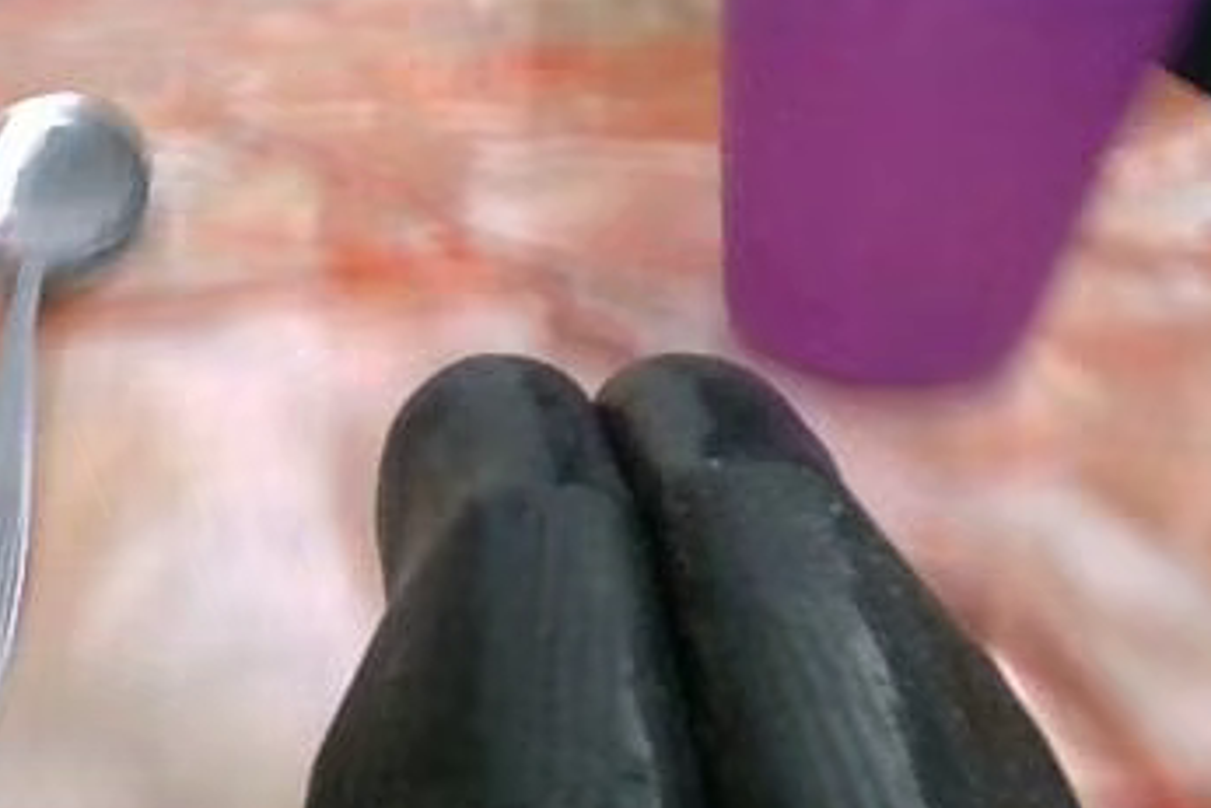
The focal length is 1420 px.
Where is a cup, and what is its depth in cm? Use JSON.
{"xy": [932, 82], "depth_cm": 20.3}
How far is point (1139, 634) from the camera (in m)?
0.188
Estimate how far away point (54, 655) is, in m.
0.187
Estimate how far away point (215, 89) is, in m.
0.372
